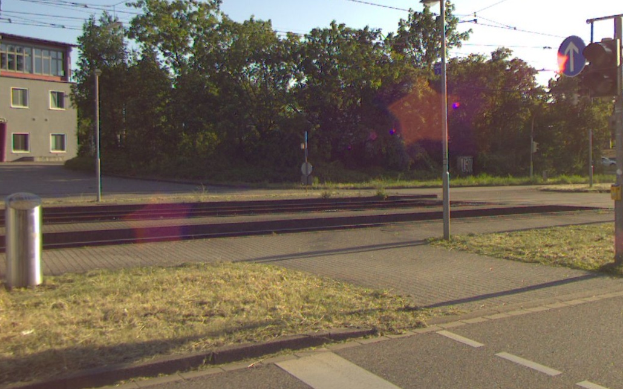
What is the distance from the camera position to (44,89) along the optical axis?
6082cm

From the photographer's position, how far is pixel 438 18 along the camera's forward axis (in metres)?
10.9

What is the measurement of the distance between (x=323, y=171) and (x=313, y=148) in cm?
266

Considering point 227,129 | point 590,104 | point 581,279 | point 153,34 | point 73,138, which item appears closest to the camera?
point 581,279

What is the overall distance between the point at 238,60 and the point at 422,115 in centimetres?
1761

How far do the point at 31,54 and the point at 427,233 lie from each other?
196ft

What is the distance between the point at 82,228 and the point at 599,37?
33.9 ft

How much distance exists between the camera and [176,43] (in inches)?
2043

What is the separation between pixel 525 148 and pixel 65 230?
156ft

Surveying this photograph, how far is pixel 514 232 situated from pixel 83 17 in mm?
43423

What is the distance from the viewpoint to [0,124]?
5672cm

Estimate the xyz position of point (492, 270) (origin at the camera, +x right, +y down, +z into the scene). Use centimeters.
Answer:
(237, 95, 780)

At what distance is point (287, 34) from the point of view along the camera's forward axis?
158 feet

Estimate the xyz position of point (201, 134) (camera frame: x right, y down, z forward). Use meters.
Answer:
(-8.66, -4.57, 46.87)

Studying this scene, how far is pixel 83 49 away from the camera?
45.3 meters

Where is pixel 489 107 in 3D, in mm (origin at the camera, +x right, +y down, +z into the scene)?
(16875, -7874, 55559)

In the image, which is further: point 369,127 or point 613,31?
point 369,127

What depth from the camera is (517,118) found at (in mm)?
61569

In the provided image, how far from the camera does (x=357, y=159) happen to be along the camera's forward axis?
4919cm

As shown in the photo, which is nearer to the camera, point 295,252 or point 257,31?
point 295,252

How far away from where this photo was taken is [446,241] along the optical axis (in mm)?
10298

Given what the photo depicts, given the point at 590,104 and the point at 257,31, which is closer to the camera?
the point at 257,31

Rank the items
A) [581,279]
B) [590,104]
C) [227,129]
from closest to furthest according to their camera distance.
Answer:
[581,279], [227,129], [590,104]
